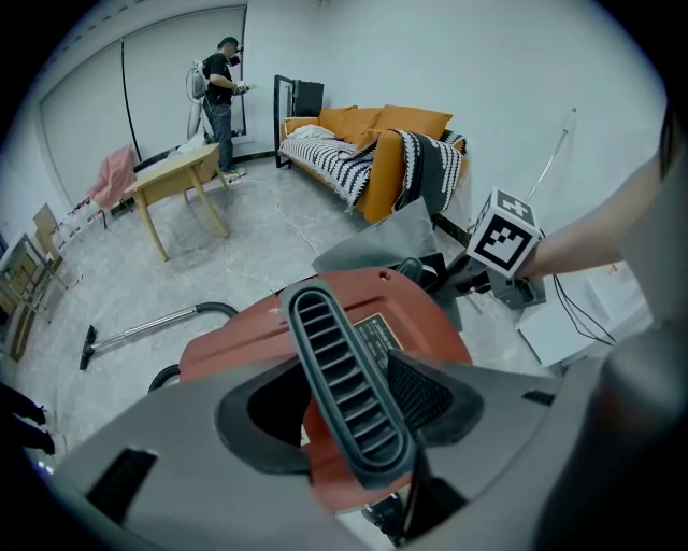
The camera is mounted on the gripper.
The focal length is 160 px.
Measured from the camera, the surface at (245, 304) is 22.6 inches away.
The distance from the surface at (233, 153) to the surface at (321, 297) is 118.9 inches.
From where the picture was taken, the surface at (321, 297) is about 4.5 inches away.
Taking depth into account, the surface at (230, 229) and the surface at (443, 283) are 43.4 inches apart.
